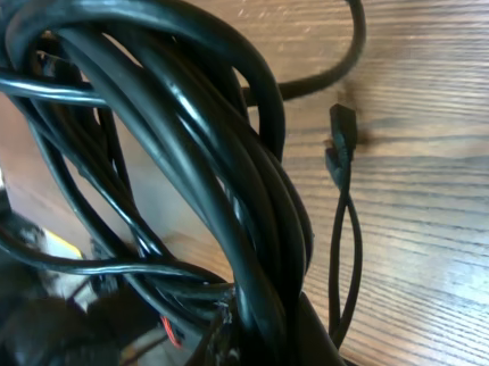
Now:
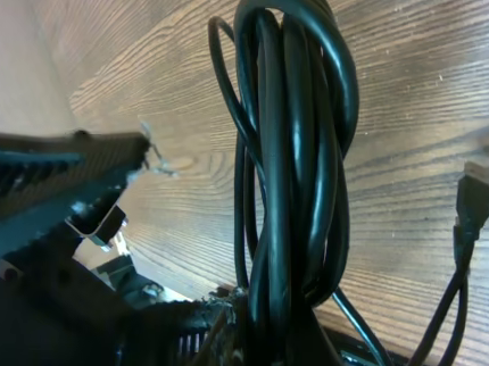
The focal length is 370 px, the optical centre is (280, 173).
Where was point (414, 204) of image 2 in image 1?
[303, 180]
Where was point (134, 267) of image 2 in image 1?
[10, 205]
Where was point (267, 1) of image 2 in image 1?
moved
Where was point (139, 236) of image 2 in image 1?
[20, 170]
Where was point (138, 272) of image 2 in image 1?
[14, 210]
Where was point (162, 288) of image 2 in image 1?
[41, 232]
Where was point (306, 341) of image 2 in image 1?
on the gripper
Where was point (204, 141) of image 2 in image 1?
hidden
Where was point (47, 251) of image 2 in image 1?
out of view
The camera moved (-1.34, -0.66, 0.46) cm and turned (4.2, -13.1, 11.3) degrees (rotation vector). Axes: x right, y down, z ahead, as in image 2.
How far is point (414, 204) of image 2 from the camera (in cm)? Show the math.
Same point in image 1: (303, 180)
Lens distortion: small
Without the rotation = (303, 180) rotated by (-4.2, 13.1, -11.3) degrees = (394, 195)
Shift in x = 394 - 414 = -20 px
Pixels from centre = 394 - 280 = 114 px
Depth = (focal length * move right - pixels from centre * move ahead) / shift = (370 * (-1.34) - 114 * 0.46) / (-20) = (-495.8 - 52.44) / (-20) = -548.24 / (-20) = 27.4 cm
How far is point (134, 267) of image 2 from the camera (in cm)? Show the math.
Same point in image 1: (10, 205)
Lens distortion: small
Without the rotation = (10, 205) rotated by (-4.2, 13.1, -11.3) degrees = (132, 266)
Shift in x = 132 - 134 = -2 px, too small to triangulate
Depth by eye: about 87.8 cm
